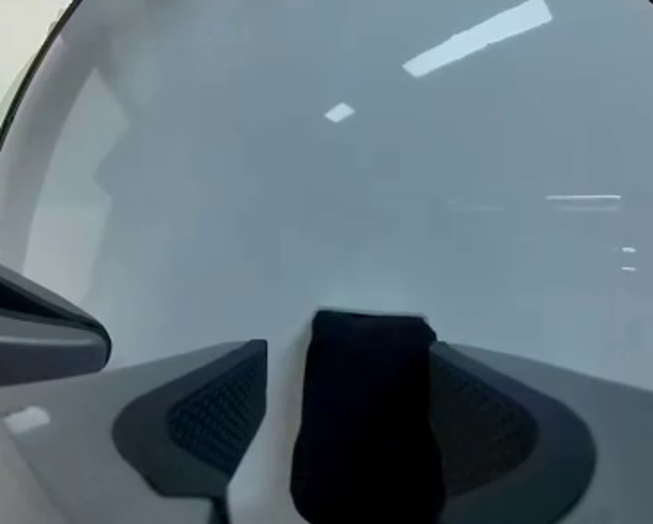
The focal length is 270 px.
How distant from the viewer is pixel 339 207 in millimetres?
154

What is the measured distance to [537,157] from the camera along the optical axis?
0.146 meters

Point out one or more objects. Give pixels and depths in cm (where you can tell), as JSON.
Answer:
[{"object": "eraser", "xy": [372, 444]}, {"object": "whiteboard", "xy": [397, 108], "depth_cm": 15.0}]

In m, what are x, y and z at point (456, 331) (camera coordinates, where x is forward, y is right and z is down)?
(0.153, 0.076, 0.043)

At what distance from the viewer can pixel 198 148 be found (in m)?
0.158

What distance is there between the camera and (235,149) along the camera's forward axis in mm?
156

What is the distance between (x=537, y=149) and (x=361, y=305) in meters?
0.161

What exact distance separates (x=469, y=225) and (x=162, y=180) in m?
0.199

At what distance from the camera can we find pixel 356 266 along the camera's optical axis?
0.508 ft

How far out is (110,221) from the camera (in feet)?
0.537

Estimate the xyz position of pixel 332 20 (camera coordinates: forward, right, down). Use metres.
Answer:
(0.150, 0.002, -0.175)

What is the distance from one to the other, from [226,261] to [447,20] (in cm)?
24.0

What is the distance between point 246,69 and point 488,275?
0.211 meters

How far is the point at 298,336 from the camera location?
0.158m

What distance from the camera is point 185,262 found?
0.527ft
